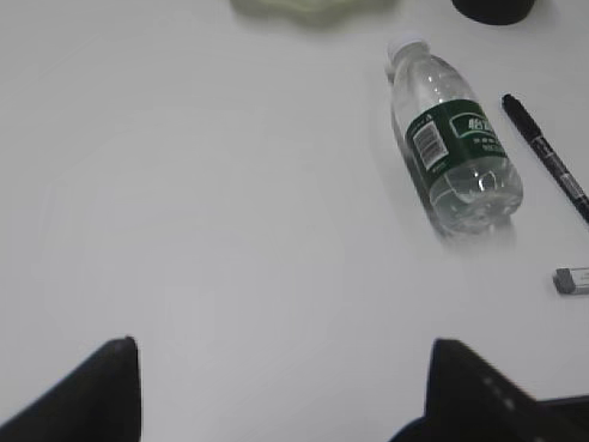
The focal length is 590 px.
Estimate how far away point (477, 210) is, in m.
0.401
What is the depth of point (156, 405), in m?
0.352
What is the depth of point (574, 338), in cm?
38.6
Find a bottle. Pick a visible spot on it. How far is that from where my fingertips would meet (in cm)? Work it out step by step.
Where the fingertips would meet: at (281, 397), depth ~ 12.0 cm
Bottle: at (455, 149), depth ~ 40.1 cm
Ahead = object depth - fingertip depth = 40.1 - 12.0 = 28.1 cm
Right of the fingertips ~ 12.4 cm
Down from the fingertips ~ -8.6 cm
Distance = sqrt(ahead**2 + right**2 + down**2) = sqrt(28.1**2 + 12.4**2 + (-8.6)**2) = 31.9 cm
